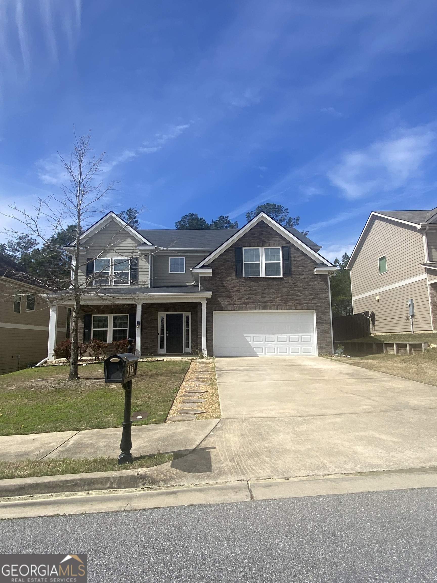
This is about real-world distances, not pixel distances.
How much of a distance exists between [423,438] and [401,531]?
8.30 feet

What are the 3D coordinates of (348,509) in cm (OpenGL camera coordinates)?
(116, -195, -324)

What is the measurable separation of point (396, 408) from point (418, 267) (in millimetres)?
13104

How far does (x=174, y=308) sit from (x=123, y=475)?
1451cm

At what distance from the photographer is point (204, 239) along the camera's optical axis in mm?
21125

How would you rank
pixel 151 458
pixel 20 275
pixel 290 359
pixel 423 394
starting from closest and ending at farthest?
1. pixel 151 458
2. pixel 423 394
3. pixel 20 275
4. pixel 290 359

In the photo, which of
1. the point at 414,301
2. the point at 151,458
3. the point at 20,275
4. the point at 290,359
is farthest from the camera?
the point at 414,301

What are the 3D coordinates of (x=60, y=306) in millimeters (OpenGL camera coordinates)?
(-9666, -921, -22234)

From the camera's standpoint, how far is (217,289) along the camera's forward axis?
17.2 meters

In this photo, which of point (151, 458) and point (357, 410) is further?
point (357, 410)

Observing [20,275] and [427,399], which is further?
[20,275]

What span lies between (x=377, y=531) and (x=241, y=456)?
1890mm

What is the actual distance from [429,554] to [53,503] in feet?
10.8

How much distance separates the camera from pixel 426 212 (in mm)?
19969

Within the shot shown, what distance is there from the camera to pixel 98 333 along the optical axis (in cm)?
1838

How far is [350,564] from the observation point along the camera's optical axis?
2484 mm

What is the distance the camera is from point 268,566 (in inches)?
97.7

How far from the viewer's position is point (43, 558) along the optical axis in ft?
8.69

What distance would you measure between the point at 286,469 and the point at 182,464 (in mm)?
1200

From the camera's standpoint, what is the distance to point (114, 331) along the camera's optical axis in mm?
18375

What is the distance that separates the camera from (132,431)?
18.7ft

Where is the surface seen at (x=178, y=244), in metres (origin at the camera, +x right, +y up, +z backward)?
(-2.20, 2.59, -20.20)

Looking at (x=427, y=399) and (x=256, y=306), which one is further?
(x=256, y=306)
